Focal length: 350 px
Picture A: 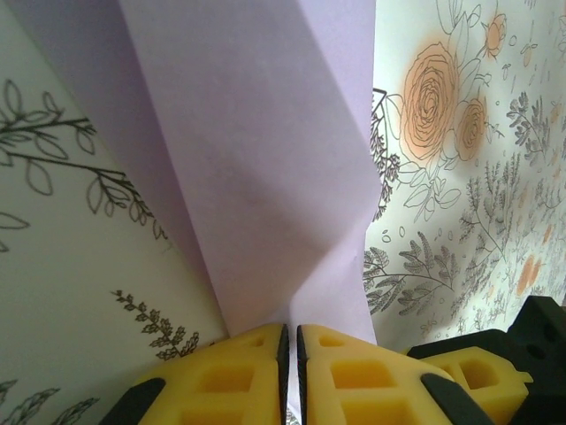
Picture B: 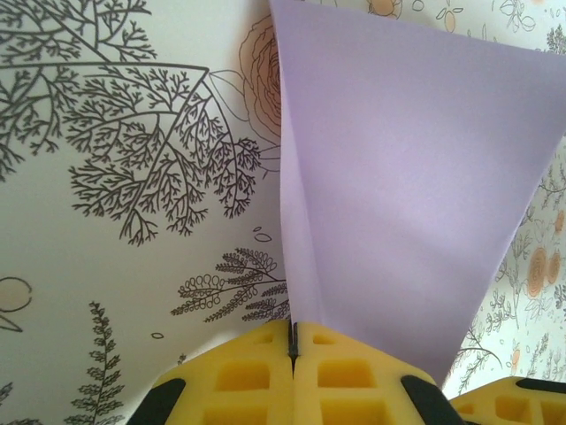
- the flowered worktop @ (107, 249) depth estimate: 0.080 m
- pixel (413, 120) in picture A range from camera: 0.116 m
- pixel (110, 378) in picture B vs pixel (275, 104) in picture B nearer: Pixel (110, 378) in picture B
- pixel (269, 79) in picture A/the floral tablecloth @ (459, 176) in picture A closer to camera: Pixel (269, 79) in picture A
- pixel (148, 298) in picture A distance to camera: 0.067 m
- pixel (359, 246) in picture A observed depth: 0.111 m
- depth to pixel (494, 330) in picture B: 0.224 m
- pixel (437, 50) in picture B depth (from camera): 0.112 m
